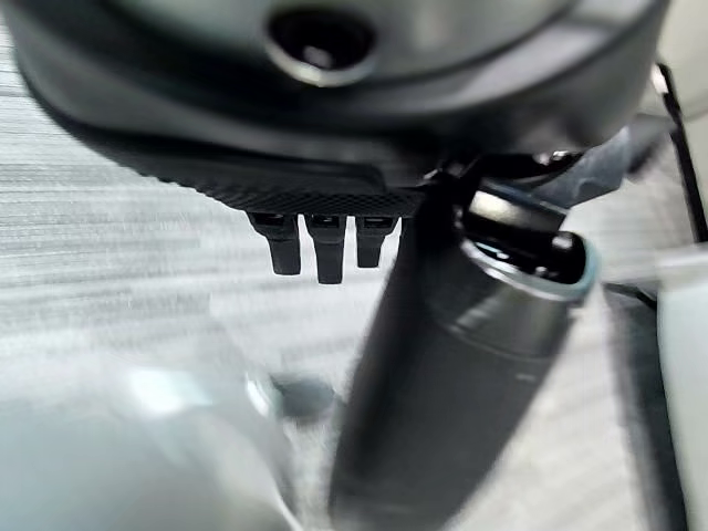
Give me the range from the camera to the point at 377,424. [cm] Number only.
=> 9.1
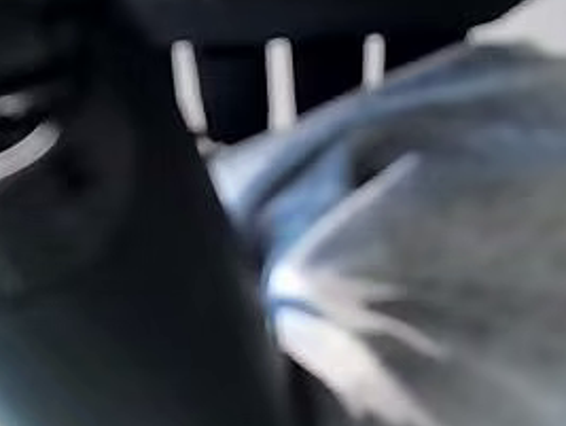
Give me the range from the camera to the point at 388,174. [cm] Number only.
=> 10.3
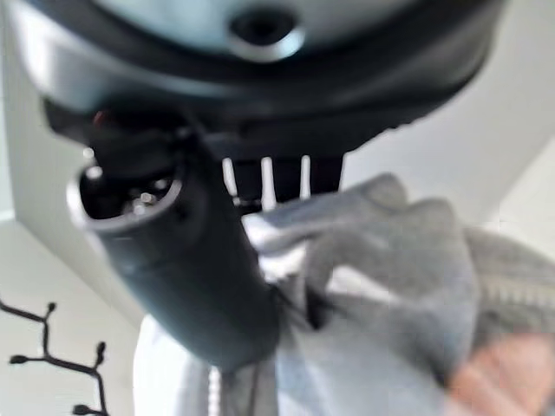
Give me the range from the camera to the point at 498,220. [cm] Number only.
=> 47.0
